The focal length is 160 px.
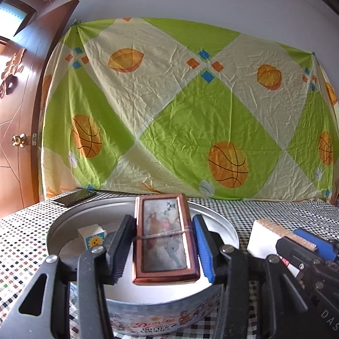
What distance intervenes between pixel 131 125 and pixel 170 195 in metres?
0.448

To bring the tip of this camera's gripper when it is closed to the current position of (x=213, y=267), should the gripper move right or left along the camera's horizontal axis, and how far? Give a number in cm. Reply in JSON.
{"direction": "right", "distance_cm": 2.8}

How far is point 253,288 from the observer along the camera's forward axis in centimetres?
14.6

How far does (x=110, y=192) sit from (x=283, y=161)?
676 millimetres

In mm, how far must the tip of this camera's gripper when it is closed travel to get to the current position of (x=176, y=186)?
435

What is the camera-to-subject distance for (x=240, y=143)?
505mm

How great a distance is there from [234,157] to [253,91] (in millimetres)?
267

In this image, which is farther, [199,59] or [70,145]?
[70,145]

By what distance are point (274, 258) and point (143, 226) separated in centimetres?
8.8

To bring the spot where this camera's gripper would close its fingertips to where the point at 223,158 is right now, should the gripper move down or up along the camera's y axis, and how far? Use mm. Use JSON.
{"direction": "up", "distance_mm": 80}

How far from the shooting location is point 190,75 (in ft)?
1.580

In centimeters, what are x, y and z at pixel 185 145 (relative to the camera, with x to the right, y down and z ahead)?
(5.2, -8.0, 51.6)

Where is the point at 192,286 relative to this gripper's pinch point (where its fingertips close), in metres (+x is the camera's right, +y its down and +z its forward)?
(0.036, 0.102, 0.029)

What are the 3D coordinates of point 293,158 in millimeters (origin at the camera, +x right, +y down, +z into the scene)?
(500, -54, 499)

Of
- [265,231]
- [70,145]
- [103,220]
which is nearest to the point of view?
[265,231]

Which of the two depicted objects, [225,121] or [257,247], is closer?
[257,247]

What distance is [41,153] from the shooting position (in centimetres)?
49.9

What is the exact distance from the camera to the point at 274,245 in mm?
117

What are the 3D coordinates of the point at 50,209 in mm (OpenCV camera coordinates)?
(-330, 107, 342)

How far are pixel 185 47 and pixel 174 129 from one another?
335 millimetres

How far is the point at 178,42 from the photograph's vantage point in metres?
0.465

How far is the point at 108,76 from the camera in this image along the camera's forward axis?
0.486 metres

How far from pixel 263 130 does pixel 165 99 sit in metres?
0.367

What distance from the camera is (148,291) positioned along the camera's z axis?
148 millimetres

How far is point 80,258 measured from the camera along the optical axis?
0.203 ft

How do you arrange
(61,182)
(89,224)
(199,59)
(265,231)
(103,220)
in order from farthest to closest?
1. (61,182)
2. (199,59)
3. (103,220)
4. (89,224)
5. (265,231)
